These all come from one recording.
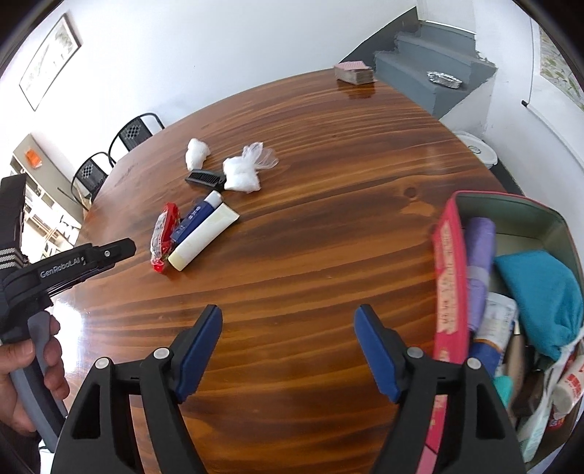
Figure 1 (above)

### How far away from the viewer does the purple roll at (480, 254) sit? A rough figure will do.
0.14 m

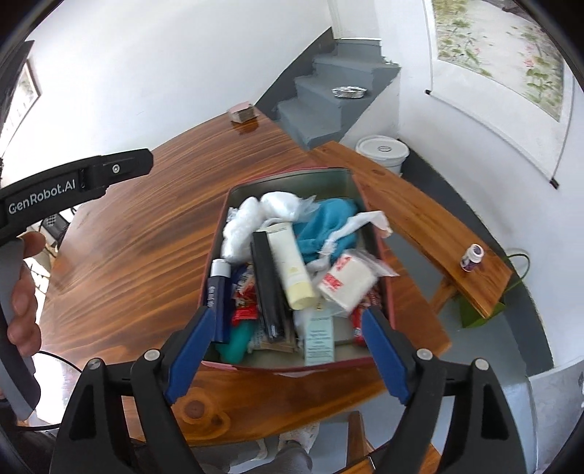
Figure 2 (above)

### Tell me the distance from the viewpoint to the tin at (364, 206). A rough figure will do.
0.24 m

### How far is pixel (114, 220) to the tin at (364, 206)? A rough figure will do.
0.62 m

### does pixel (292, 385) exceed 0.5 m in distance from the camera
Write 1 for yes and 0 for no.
0

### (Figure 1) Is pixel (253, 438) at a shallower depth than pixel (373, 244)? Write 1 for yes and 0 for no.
1

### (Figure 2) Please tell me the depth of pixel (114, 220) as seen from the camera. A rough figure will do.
0.49 m

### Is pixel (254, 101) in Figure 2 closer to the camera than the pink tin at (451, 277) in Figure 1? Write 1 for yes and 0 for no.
0

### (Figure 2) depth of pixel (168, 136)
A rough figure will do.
1.68 m

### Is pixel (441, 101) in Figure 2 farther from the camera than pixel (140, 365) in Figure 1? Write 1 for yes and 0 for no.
1

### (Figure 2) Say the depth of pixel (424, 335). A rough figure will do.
0.19 m

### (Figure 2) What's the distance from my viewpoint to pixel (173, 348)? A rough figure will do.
0.07 m

